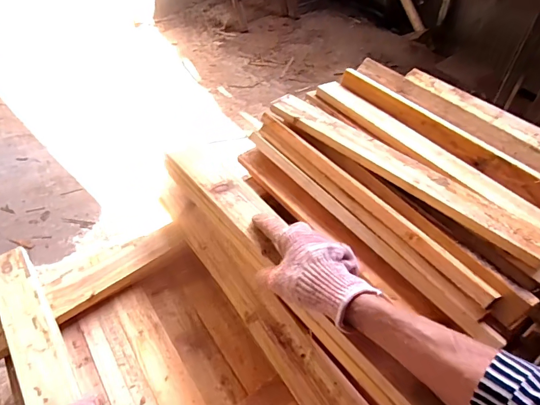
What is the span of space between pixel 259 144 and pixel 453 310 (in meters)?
0.424

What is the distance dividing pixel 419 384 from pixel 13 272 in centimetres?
55.1

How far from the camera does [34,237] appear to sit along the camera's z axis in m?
1.802

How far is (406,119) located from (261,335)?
1.605ft

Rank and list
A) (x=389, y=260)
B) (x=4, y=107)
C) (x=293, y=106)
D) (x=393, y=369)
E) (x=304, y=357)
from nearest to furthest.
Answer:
(x=393, y=369)
(x=304, y=357)
(x=389, y=260)
(x=293, y=106)
(x=4, y=107)

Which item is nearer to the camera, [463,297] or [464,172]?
[463,297]

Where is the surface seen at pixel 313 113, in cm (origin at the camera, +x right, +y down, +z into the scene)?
(8.2, -16.7, 74.7)

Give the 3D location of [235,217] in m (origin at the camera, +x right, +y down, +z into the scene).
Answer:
(-0.044, 0.020, 0.519)

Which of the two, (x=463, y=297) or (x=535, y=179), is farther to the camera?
(x=535, y=179)

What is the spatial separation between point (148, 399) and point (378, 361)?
0.320 metres

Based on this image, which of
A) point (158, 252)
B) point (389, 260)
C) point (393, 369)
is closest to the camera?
point (393, 369)

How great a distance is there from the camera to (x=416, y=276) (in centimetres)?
54.0

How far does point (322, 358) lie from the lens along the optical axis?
46.7cm

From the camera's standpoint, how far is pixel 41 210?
1901mm

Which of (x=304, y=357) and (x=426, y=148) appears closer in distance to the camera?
(x=304, y=357)

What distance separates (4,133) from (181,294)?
217.9 centimetres

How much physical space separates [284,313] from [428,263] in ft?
0.665

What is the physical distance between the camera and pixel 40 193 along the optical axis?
1966mm

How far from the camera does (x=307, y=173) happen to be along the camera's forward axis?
0.676 metres

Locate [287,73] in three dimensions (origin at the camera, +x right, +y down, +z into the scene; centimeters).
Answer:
(12.6, -91.0, 281.1)

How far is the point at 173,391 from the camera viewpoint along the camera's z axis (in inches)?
20.88

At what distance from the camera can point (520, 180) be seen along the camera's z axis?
63.6cm

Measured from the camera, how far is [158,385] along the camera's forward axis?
0.538 m
